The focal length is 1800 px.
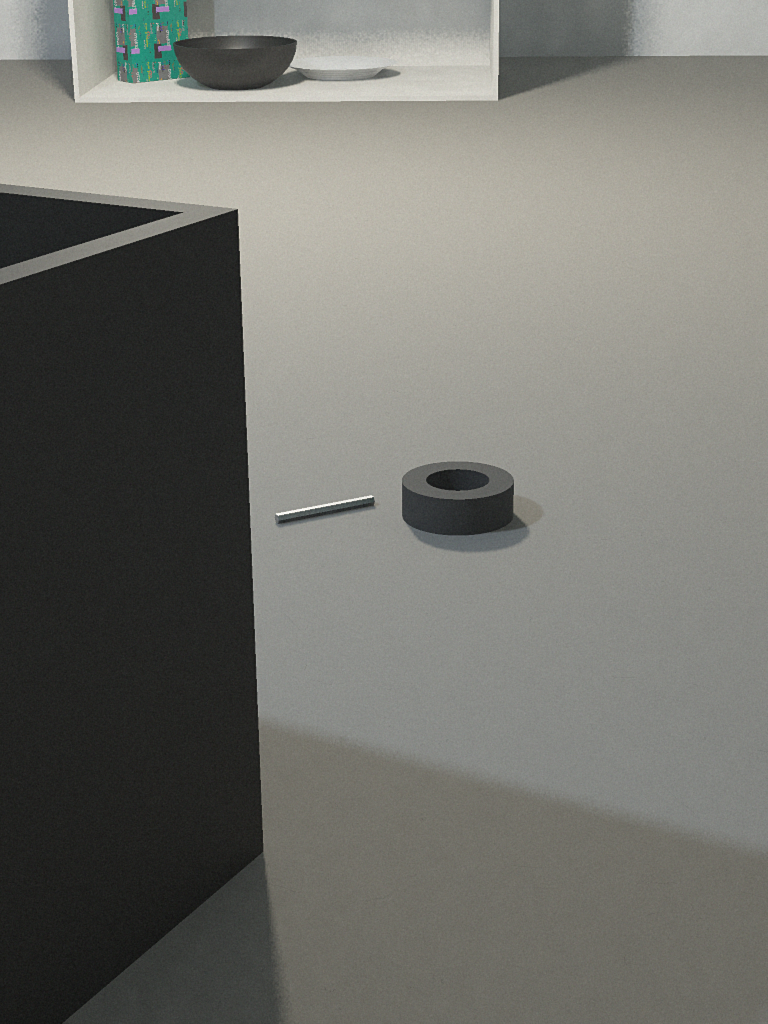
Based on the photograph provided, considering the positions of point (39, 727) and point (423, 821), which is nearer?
point (39, 727)

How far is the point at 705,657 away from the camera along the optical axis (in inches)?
29.54

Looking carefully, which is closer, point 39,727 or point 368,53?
point 39,727

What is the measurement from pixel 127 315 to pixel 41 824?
0.470ft

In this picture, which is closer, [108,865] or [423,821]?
[108,865]

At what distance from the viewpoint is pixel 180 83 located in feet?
7.956

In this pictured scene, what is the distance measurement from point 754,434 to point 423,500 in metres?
0.241

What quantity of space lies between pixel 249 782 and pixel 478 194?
46.50 inches

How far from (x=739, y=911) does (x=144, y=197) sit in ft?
4.121

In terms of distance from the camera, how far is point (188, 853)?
0.570m

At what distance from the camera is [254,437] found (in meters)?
1.028

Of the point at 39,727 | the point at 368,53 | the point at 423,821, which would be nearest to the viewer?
the point at 39,727

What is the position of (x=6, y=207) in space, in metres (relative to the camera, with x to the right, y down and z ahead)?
(-0.118, -0.095, 0.563)

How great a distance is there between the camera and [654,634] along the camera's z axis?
772mm

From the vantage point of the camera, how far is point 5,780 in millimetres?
482

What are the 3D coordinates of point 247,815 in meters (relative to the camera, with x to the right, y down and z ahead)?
(-0.045, 0.101, 0.598)

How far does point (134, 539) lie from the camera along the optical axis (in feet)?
1.691

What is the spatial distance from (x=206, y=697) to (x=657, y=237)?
40.80 inches

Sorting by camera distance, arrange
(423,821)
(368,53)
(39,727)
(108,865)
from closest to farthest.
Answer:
(39,727)
(108,865)
(423,821)
(368,53)

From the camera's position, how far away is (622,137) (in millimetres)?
2004

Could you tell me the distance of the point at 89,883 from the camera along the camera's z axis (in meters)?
0.525

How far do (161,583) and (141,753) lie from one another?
5.2cm

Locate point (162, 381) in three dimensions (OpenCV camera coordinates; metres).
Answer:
(-0.063, -0.037, 0.514)
